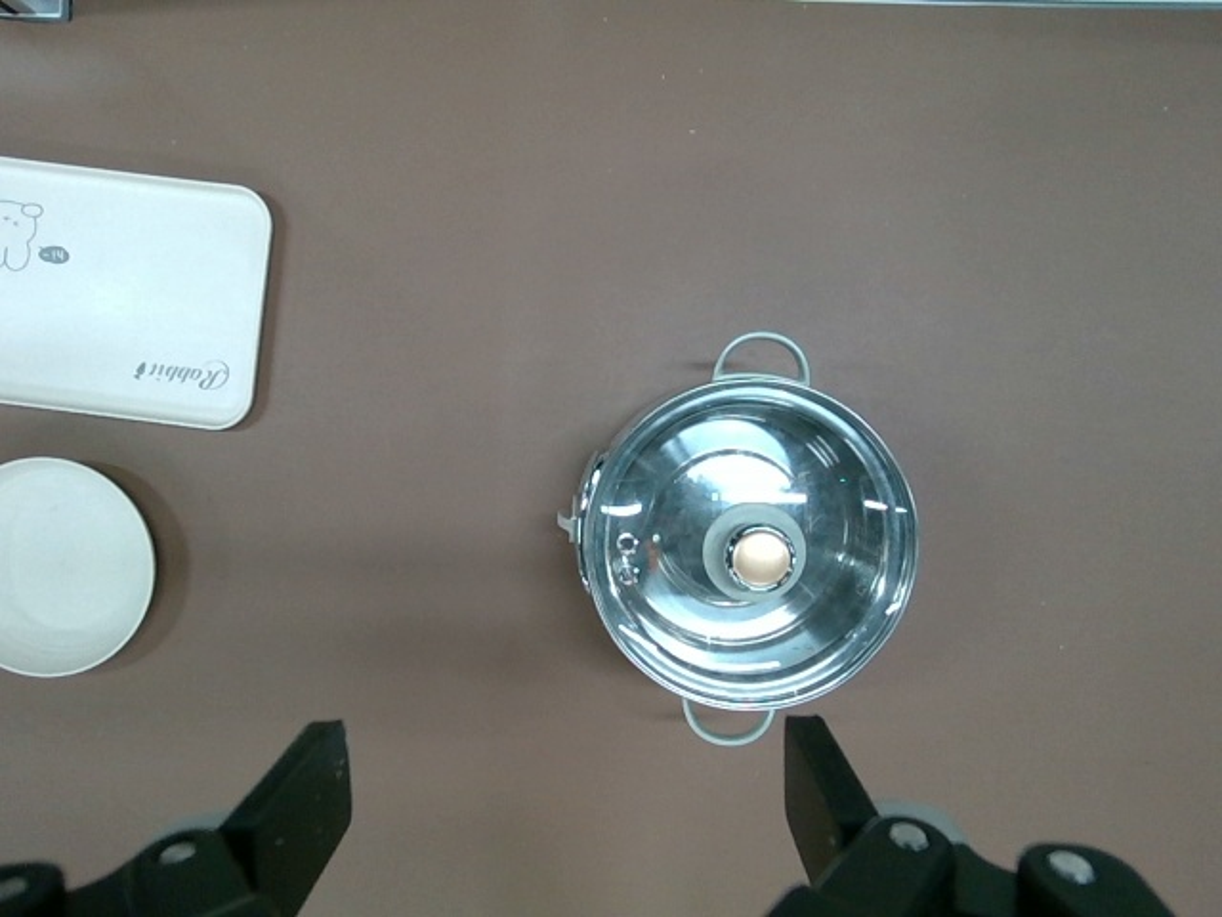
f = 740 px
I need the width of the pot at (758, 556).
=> Maybe 24.5 cm.
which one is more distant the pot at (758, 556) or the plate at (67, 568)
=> The plate is farther.
